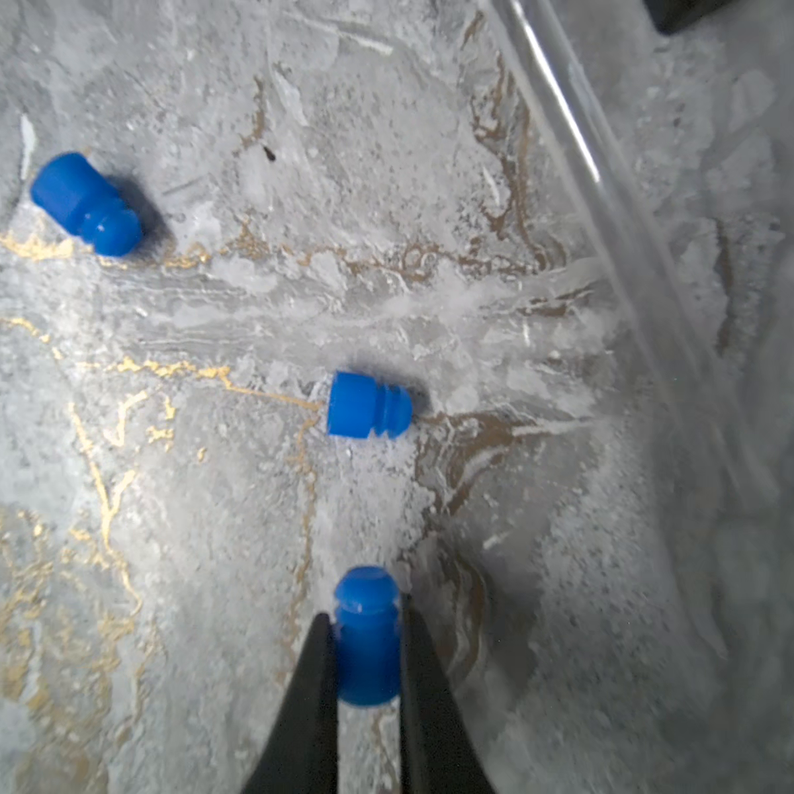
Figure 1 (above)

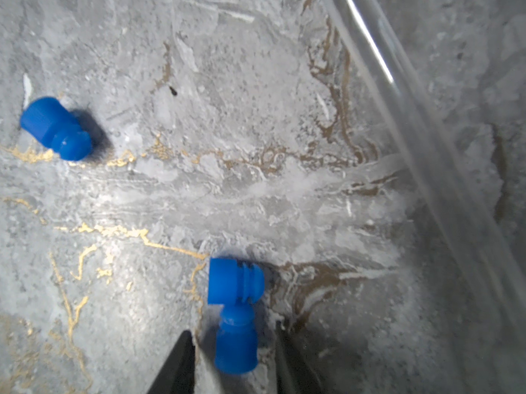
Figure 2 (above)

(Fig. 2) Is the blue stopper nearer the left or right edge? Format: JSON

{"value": "left"}

